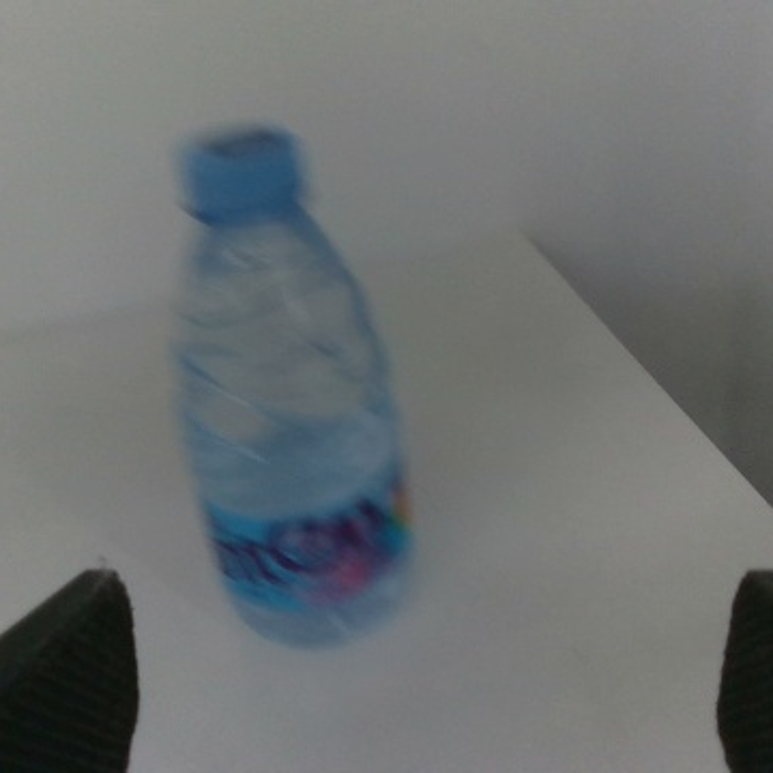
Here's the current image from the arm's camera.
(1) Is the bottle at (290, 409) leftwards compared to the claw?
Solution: yes
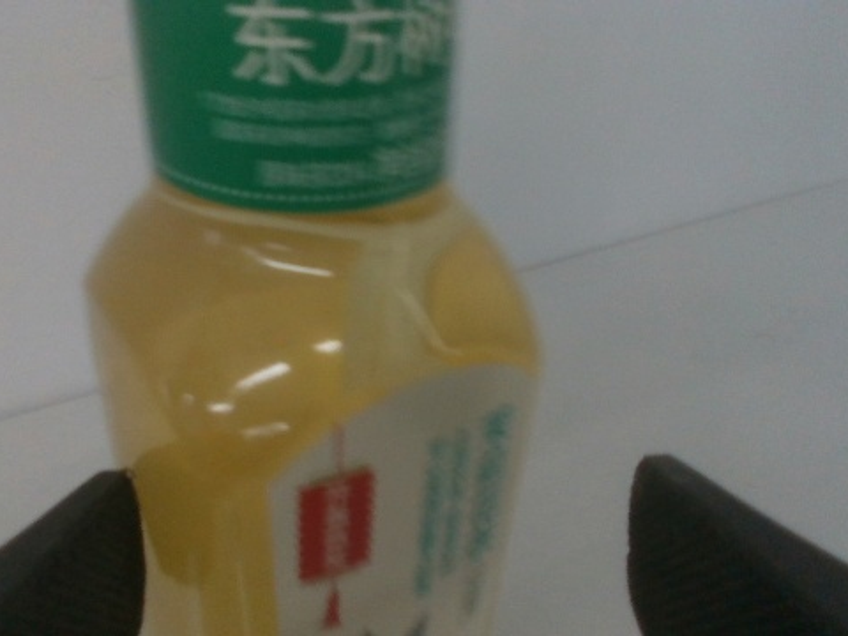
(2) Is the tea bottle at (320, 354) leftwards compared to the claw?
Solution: yes
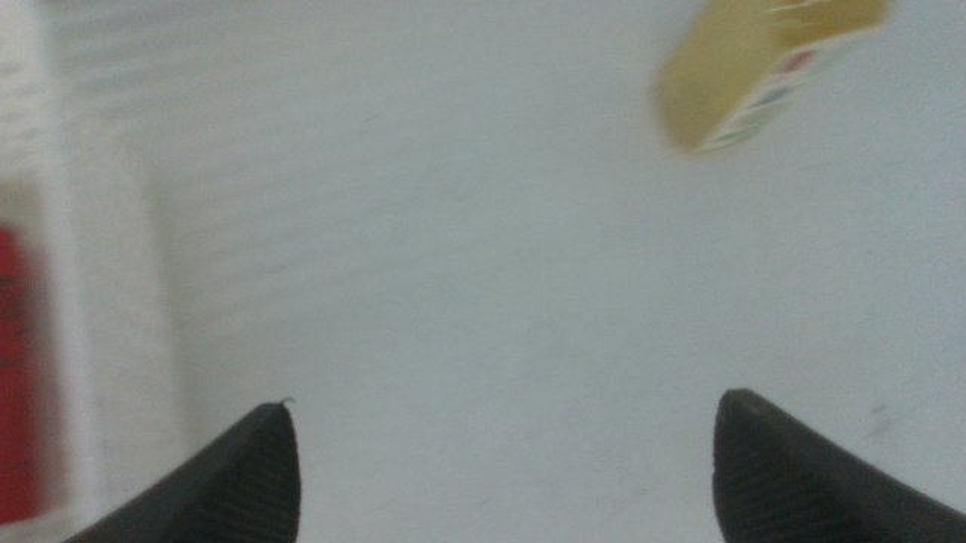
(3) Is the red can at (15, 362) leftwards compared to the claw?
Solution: yes
